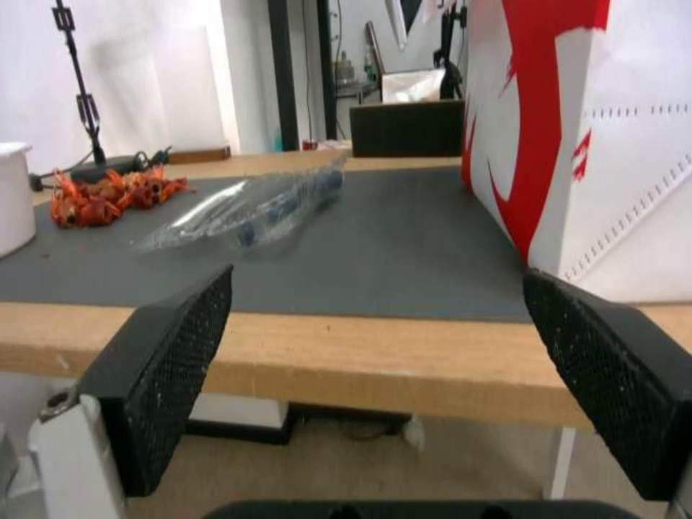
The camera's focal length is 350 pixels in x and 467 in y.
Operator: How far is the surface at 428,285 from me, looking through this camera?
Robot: Roughly 28.0 cm from the viewpoint.
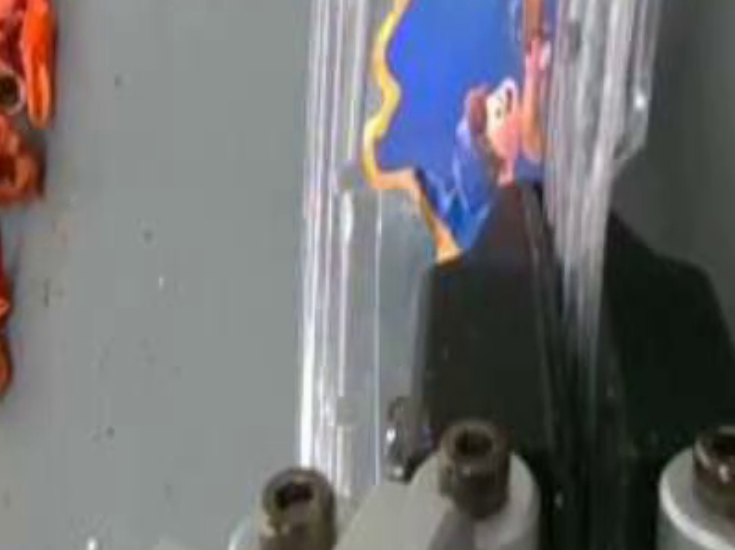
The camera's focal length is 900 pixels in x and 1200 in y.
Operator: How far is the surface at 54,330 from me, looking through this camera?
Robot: Roughly 37.0 cm from the viewpoint.
